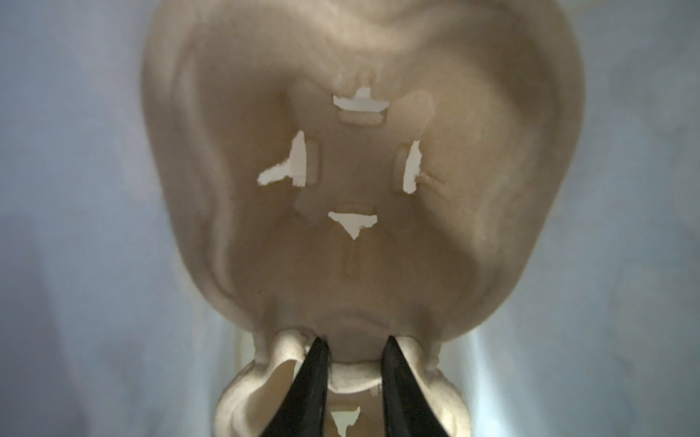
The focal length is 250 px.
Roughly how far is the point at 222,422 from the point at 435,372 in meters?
0.089

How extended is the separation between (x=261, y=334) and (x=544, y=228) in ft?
0.612

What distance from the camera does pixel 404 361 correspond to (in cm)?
7.8

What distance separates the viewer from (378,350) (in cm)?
9.6

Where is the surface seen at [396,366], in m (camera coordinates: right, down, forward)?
(0.013, 0.045, 0.075)

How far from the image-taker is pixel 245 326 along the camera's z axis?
0.383 ft

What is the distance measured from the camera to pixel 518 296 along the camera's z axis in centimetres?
17.8

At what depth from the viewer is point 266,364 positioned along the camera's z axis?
100mm

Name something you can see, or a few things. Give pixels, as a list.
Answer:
- moulded pulp cup carrier [356,264]

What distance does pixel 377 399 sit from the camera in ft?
0.347

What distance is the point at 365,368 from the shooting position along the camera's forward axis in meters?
0.093

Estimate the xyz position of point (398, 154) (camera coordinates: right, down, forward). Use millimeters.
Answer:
(24, -28, 133)

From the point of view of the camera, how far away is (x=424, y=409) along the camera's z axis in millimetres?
61
